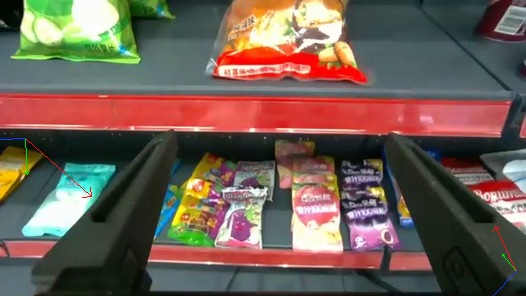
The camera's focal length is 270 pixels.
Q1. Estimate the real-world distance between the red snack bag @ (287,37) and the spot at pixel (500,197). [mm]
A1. 683 millimetres.

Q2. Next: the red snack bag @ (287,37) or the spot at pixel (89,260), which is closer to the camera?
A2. The spot at pixel (89,260).

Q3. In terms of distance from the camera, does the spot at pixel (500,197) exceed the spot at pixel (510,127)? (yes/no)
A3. Yes.

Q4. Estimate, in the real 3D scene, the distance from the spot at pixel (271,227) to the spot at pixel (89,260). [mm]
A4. 591 millimetres.

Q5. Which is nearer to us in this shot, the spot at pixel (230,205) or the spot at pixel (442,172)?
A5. The spot at pixel (442,172).

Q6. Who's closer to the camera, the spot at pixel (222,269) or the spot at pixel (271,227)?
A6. The spot at pixel (271,227).

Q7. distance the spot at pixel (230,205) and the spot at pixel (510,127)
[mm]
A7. 516 millimetres.

